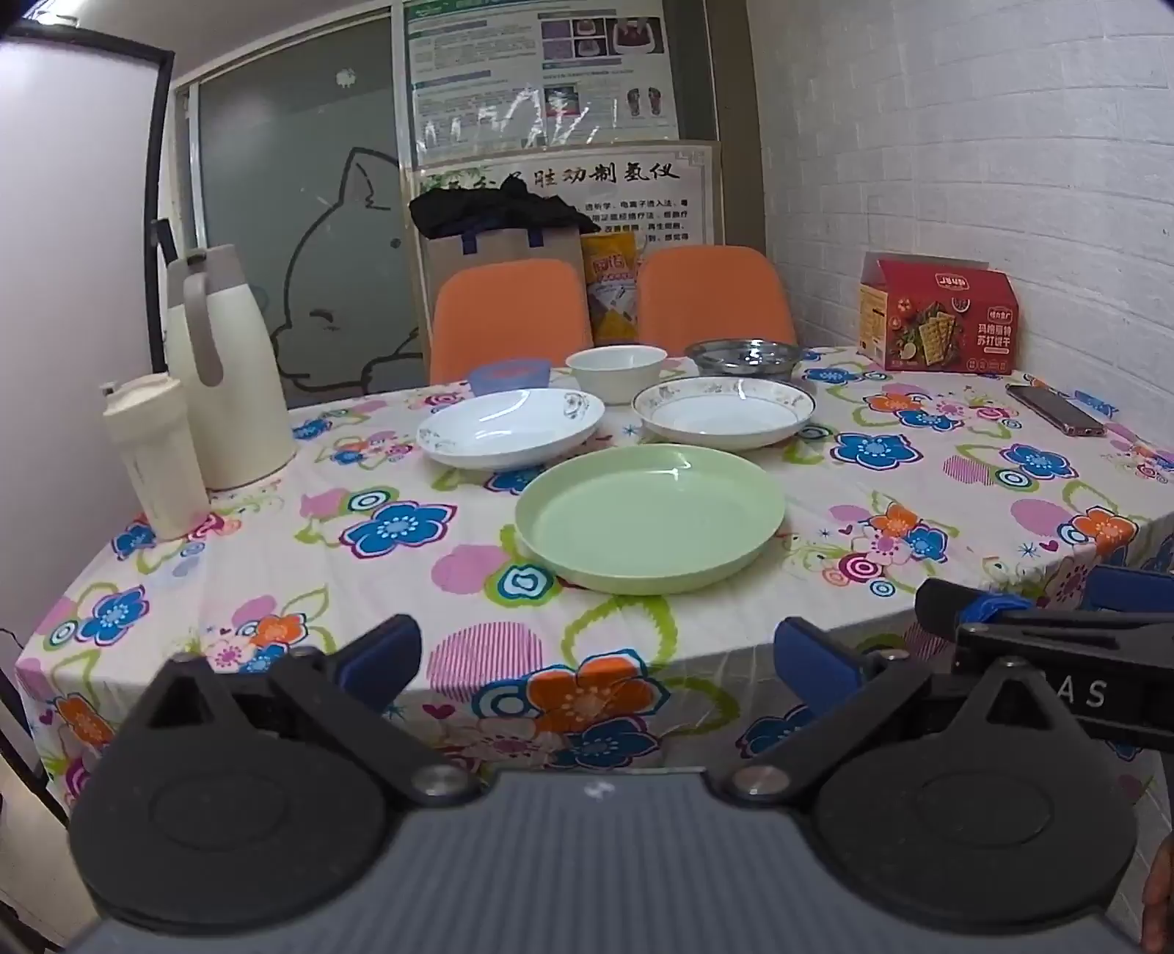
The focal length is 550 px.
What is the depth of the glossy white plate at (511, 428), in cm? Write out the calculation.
True size ~ 17.5 cm
Edges: (418, 443), (602, 418)
Size in the image = sqrt((602 - 418)**2 + (443 - 418)**2) = 186 px
Depth = focal length * true size / size in the image = 550 * 17.5 / 186 = 51.7 cm
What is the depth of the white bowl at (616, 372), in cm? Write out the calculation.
True size ~ 9.5 cm
Edges: (574, 378), (660, 373)
Size in the image = sqrt((660 - 574)**2 + (378 - 373)**2) = 86 px
Depth = focal length * true size / size in the image = 550 * 9.5 / 86 = 60.8 cm
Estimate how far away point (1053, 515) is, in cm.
32.4
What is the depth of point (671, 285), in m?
1.17
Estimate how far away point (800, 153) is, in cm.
119.5
